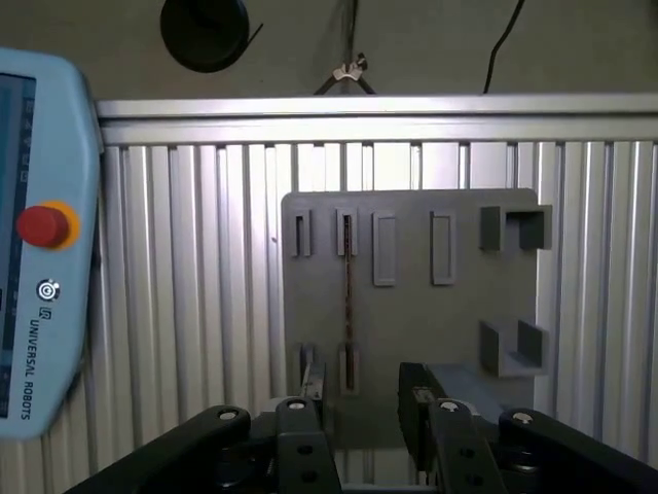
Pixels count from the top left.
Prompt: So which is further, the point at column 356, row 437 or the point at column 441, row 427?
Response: The point at column 356, row 437

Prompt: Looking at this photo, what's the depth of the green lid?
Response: I'd need a view that shows the green lid, and this one doesn't.

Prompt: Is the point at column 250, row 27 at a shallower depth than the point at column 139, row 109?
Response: No

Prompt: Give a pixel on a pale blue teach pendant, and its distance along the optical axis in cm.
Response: column 40, row 257, 30.1 centimetres

